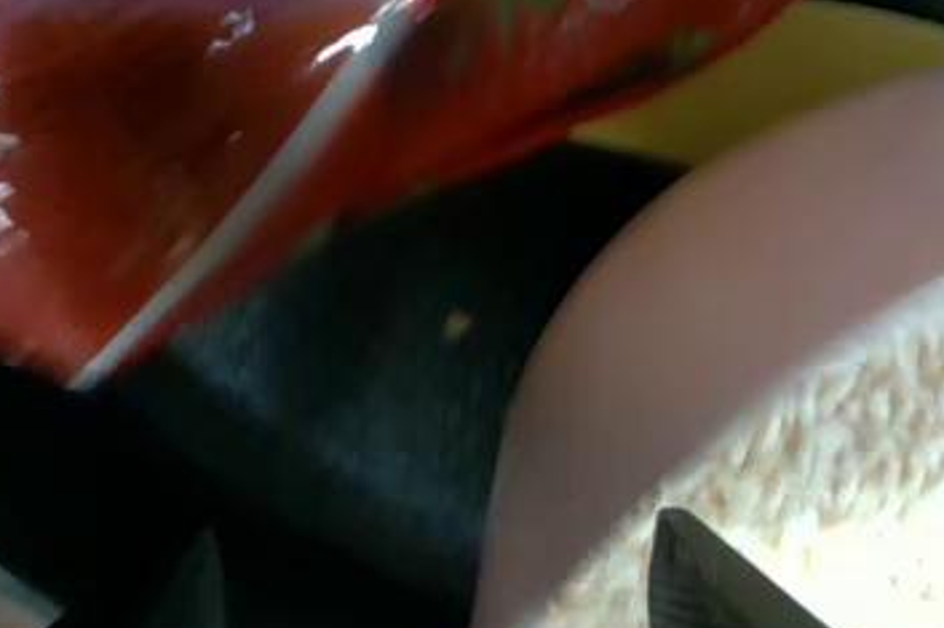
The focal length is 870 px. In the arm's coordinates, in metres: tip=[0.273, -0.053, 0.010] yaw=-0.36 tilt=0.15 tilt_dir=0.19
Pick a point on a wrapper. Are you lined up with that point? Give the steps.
Wrapper: at (25, 102)
Going straight down, the gripper lands at: (418, 435)
Offset right in the picture ≈ -0.031 m
Offset up in the picture ≈ 0.054 m
Picture right, in the arm's axes = (cos(yaw), sin(yaw)) = (cos(-0.36), sin(-0.36)) = (0.936, -0.352)
Picture up, in the arm's axes = (-sin(yaw), cos(yaw)) = (0.352, 0.936)
Move = offset right * picture right + offset up * picture up = -0.031 * (0.936, -0.352) + 0.054 * (0.352, 0.936) = (-0.010, 0.061) m
New position = tip + move = (0.273, -0.053) + (-0.010, 0.061) = (0.263, 0.008) m
Distance to move = sqrt((-0.010)^2 + 0.061^2) = 0.062 m
Lined up (within 0.02 m)? 0.062 >= 0.02, so no
